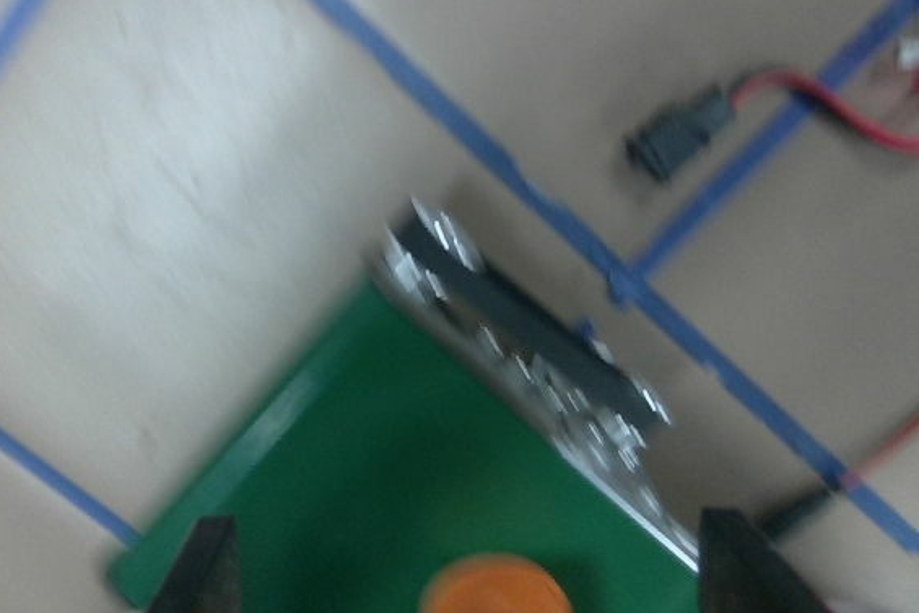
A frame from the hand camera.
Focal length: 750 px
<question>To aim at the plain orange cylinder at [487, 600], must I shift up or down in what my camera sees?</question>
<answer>Down</answer>
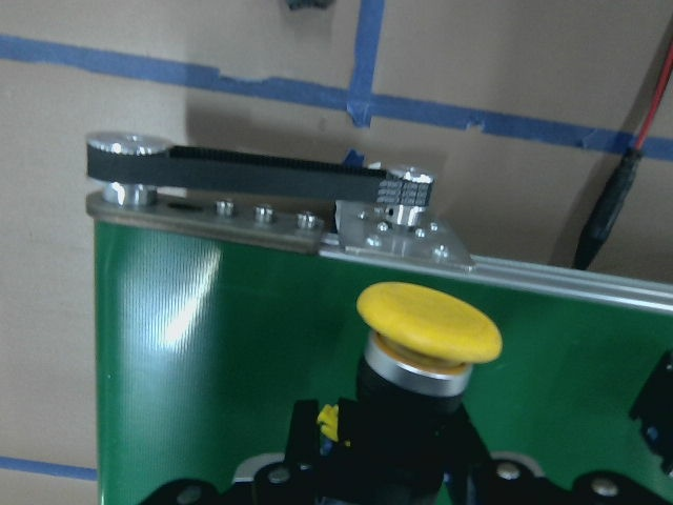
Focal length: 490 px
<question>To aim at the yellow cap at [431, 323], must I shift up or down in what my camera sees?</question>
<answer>Up</answer>
